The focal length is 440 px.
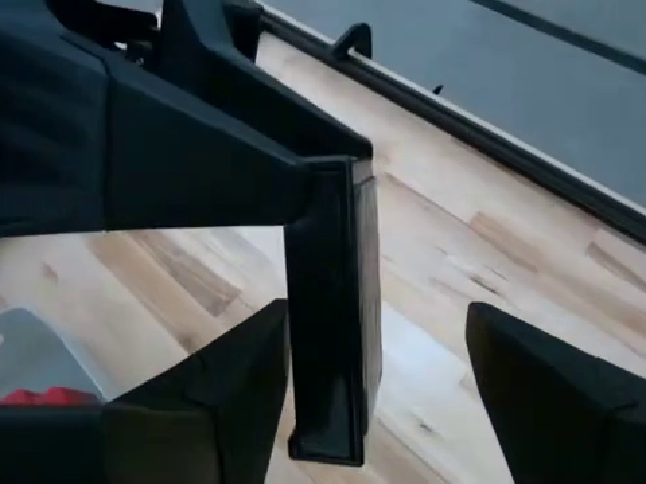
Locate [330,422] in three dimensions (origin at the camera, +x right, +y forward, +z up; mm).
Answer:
(2, 88, -36)

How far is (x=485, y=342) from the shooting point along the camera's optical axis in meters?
0.093

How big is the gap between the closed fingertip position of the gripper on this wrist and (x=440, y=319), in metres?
0.364

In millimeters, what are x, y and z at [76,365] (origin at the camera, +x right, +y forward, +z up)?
(-259, 466, -129)

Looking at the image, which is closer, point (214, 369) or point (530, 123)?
point (214, 369)

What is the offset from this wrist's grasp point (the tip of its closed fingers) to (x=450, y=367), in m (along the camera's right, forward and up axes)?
(0.111, 0.320, -0.106)

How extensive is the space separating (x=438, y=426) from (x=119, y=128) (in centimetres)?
40.7

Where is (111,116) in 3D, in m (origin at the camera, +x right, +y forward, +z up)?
(-0.036, 0.076, 0.022)

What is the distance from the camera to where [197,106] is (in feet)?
0.257

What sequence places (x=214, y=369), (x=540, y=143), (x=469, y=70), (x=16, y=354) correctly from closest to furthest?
1. (x=214, y=369)
2. (x=16, y=354)
3. (x=540, y=143)
4. (x=469, y=70)

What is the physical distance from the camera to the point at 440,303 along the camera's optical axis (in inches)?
18.06

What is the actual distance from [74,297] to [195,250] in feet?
0.479

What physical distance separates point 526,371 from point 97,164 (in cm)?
8.6

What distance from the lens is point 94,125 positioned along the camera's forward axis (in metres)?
0.077

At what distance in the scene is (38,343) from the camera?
451 mm

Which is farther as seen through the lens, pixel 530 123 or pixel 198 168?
pixel 530 123

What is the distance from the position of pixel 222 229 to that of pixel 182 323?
120 mm

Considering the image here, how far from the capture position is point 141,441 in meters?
0.042

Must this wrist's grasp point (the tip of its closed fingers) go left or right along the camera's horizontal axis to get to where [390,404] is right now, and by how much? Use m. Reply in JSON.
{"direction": "right", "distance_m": 0.051}

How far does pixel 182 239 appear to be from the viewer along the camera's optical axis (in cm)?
53.0

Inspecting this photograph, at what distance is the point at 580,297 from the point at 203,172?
0.474m

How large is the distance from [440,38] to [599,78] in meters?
0.676

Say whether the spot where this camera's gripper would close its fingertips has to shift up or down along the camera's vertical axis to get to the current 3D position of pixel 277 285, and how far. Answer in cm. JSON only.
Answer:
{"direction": "down", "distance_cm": 3.0}

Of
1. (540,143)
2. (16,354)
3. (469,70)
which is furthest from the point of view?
(469,70)

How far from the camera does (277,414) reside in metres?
0.093

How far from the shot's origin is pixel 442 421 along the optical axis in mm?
407

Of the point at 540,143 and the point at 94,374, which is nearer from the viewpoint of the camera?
the point at 94,374
